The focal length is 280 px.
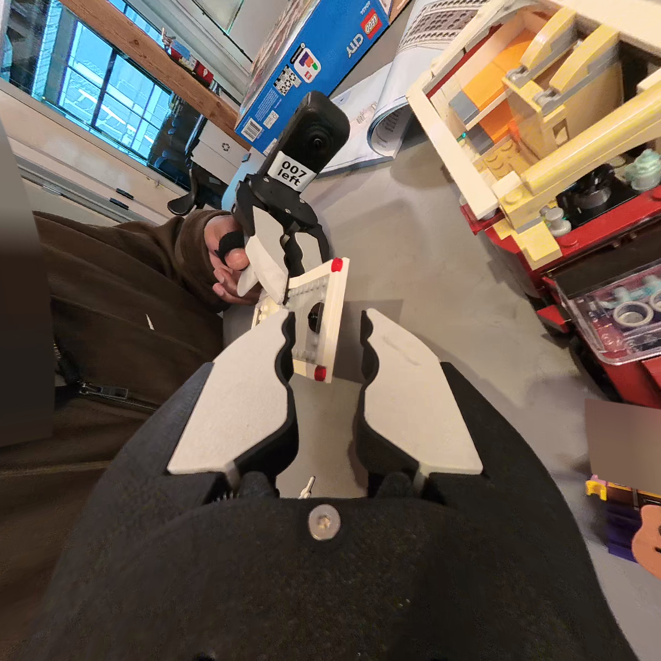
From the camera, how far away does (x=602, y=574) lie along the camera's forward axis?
98 mm

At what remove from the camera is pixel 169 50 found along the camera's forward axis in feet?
6.977

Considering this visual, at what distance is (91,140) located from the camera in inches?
122.44

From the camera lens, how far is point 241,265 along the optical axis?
0.230 meters

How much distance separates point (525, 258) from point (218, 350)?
39.1cm

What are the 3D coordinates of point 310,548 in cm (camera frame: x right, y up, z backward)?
(-0.3, -3.7, -4.7)

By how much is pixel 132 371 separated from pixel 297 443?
307mm

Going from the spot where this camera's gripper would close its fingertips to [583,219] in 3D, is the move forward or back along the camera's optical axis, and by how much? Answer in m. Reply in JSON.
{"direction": "back", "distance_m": 0.042}

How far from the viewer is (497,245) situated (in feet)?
0.340

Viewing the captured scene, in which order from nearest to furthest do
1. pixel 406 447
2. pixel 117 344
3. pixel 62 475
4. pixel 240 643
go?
pixel 240 643, pixel 406 447, pixel 62 475, pixel 117 344

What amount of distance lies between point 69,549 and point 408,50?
1.048 feet

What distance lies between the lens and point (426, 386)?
0.084m

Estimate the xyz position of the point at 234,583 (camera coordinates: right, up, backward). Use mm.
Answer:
(-15, -39, -43)

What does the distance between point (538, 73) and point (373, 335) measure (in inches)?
4.97

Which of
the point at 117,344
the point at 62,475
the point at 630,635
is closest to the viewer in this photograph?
the point at 630,635

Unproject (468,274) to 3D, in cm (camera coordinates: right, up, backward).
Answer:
(8.4, 3.4, -16.9)

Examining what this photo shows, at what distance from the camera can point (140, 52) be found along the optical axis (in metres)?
2.041

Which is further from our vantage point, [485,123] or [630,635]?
[485,123]

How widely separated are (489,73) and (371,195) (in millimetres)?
129

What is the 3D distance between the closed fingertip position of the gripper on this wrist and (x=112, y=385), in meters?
0.273

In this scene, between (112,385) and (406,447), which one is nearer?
(406,447)

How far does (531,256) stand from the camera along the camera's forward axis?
3.93 inches

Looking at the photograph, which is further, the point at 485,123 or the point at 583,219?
the point at 485,123

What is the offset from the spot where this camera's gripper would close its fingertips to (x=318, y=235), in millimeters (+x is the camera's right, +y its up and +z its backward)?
(-11, 84, -128)

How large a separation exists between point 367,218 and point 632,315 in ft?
0.691

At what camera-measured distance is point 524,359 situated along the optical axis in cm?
13.5

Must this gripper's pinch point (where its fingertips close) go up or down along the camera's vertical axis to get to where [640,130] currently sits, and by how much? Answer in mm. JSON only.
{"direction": "up", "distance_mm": 44}
